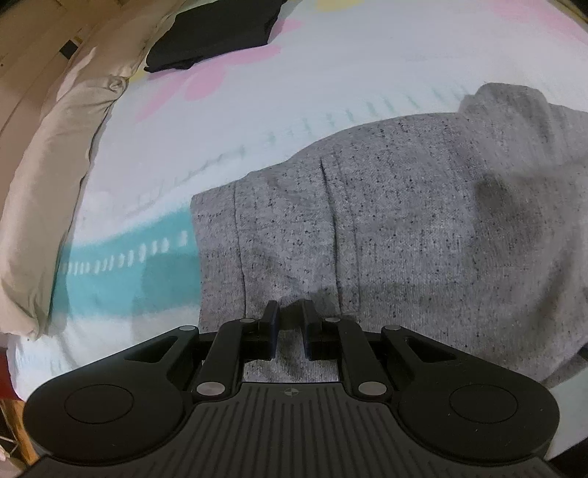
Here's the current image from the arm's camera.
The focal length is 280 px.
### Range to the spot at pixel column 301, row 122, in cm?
24.9

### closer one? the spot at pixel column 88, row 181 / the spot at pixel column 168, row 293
spot at pixel column 168, row 293

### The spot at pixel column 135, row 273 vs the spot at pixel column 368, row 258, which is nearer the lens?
spot at pixel column 368, row 258

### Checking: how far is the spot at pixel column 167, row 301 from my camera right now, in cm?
22.0

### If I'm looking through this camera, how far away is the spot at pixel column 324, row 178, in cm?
17.1

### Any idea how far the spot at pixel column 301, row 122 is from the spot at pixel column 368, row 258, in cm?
16.2

